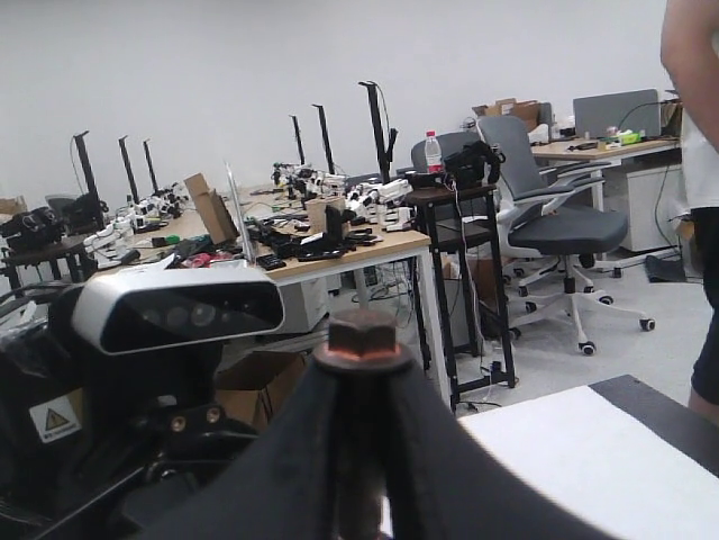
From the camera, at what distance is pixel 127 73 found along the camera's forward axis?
414.0 cm

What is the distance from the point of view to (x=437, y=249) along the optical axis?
208.5 cm

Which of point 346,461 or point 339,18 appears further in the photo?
point 339,18

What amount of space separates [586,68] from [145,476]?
5.21 m

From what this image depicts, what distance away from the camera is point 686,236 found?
3141mm

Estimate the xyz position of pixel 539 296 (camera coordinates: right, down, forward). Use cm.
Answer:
(96.9, 27.9, 299.6)

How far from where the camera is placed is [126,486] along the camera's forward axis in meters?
0.18

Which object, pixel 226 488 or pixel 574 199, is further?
pixel 574 199

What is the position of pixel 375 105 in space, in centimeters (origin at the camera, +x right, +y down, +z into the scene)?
(5.5, -53.0, 209.3)

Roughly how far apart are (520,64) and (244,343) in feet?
10.70

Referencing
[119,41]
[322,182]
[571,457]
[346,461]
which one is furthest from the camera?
[119,41]

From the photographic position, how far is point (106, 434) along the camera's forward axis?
21.5 cm

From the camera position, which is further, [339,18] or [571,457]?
[339,18]

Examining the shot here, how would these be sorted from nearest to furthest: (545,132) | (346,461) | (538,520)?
(538,520) → (346,461) → (545,132)

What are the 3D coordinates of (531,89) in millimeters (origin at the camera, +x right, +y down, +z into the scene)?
(1461, -1329, 4737)

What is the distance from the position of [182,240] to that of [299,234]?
0.62 meters

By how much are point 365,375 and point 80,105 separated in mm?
4637

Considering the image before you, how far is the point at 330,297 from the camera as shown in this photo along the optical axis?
3620 millimetres

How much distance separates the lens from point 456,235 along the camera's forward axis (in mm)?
2178

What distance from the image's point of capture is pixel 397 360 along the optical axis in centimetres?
10.6

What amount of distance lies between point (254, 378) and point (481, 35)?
3568 millimetres

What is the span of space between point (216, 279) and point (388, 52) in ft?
14.96

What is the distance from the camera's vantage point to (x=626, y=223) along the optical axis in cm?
252.0
